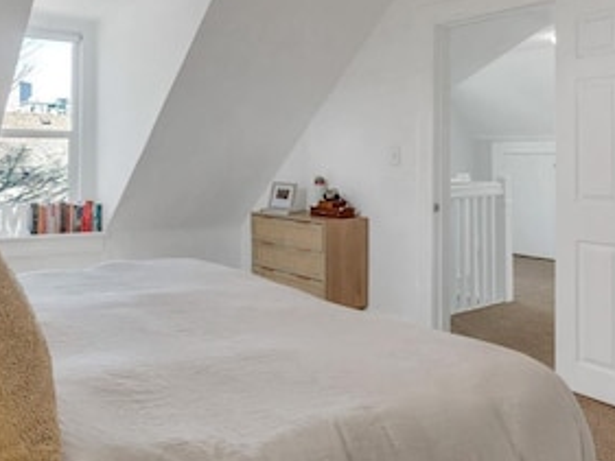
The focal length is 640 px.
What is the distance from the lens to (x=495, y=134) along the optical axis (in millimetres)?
7433

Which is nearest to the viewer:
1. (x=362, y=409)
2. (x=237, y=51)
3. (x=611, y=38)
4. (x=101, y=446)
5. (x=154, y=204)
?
(x=101, y=446)

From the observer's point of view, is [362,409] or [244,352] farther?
[244,352]

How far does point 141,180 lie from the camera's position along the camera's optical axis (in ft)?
14.1

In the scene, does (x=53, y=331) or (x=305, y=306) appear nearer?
(x=53, y=331)

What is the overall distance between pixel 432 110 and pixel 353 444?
2982 millimetres

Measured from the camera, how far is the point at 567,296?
11.5 feet

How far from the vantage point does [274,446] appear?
4.09 feet

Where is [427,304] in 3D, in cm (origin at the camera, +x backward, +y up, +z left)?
(-416, -43, -70)

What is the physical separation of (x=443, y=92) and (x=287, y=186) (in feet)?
4.63

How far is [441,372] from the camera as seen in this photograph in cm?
165

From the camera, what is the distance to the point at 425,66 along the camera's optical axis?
4.01m

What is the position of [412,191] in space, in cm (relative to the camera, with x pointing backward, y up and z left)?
(-418, 26, -63)

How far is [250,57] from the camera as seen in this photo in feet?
13.0

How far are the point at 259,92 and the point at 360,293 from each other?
1512mm

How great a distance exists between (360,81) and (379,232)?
1.03 m

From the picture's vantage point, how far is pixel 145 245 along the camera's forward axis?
187 inches

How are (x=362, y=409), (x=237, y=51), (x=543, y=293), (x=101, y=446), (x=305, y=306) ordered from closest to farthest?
(x=101, y=446) → (x=362, y=409) → (x=305, y=306) → (x=237, y=51) → (x=543, y=293)

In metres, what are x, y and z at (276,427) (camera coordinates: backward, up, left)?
(-1.31, -0.38, 0.07)

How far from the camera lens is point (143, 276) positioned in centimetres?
258

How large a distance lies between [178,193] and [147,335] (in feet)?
9.28

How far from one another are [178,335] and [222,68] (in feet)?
7.90
